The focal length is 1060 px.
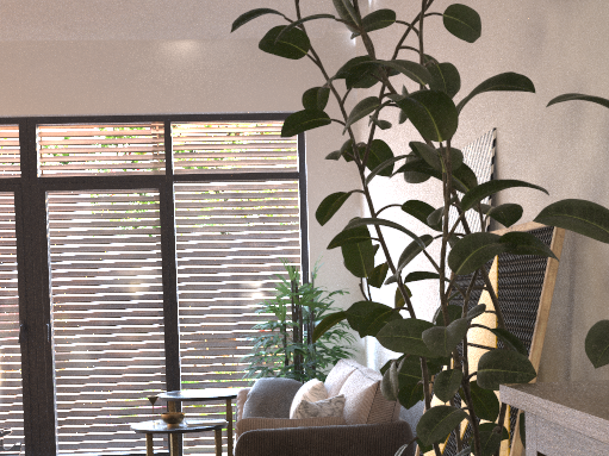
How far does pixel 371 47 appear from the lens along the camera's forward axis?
9.10 feet

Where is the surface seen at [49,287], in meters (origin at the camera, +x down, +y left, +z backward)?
(0.50, 2.11, -8.77)

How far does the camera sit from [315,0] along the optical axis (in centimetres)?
752

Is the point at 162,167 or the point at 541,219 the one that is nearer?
the point at 541,219

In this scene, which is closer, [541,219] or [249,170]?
[541,219]

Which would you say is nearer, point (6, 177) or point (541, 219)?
point (541, 219)

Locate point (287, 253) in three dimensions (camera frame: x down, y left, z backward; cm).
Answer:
(22, 14, -899)

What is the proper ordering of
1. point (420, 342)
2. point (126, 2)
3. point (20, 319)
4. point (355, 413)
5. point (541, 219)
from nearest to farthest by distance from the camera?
point (541, 219)
point (420, 342)
point (355, 413)
point (126, 2)
point (20, 319)

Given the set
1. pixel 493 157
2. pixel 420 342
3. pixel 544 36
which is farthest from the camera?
pixel 493 157

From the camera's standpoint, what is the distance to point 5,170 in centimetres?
888

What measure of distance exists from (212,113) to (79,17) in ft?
5.02

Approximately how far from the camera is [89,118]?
8.88 metres

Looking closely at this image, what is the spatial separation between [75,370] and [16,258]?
1050 millimetres

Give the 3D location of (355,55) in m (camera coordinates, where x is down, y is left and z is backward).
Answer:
(-1.42, -0.43, -8.96)

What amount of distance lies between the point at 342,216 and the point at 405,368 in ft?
18.7

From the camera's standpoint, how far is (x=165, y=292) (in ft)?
28.9

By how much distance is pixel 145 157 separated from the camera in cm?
896

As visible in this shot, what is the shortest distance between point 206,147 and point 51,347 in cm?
211

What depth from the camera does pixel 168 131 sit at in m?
8.92

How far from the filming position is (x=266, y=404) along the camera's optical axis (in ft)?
23.4

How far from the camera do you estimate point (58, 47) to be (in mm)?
8803

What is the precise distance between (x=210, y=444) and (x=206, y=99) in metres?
2.88

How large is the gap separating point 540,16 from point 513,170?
2.01ft
